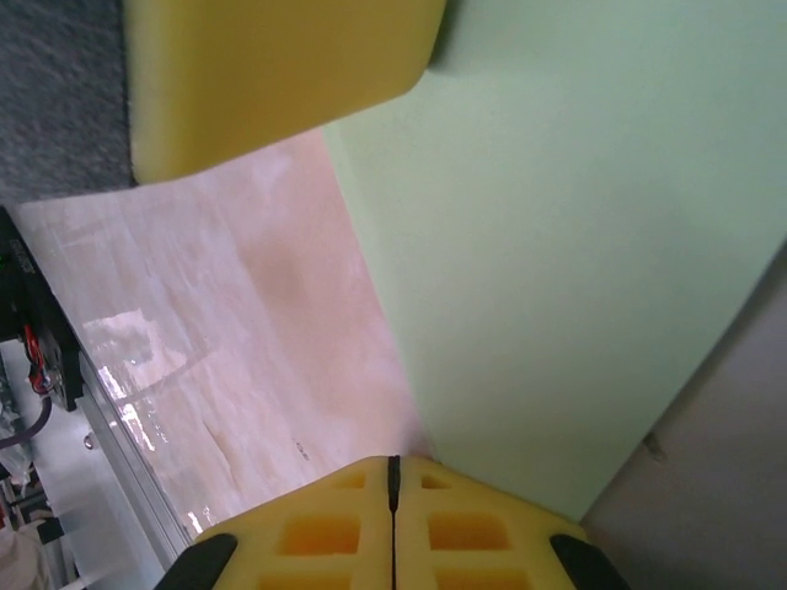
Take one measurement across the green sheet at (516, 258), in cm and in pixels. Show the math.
Real size ≈ 5.8 cm
Opposite edges: (367, 258), (769, 258)
Apparent size = 769 - 367 = 402 px
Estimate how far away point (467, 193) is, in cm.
6.9
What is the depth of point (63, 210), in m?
0.24
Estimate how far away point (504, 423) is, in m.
0.07
